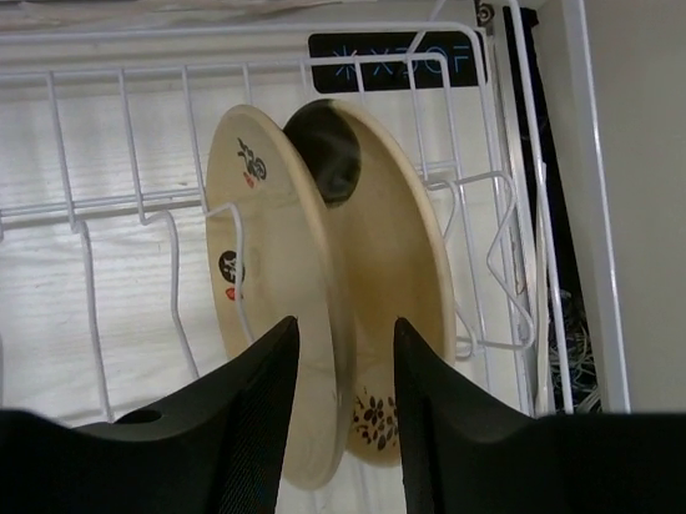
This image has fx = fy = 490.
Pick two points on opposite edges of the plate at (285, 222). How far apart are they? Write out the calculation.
Actual size ≈ 13.4 cm
Edges: (250, 107), (313, 488)
Size in the image = √((313 - 250)² + (488 - 107)²) = 386 px
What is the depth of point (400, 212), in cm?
16.7
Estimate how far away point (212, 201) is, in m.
0.238
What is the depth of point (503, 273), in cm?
31.3
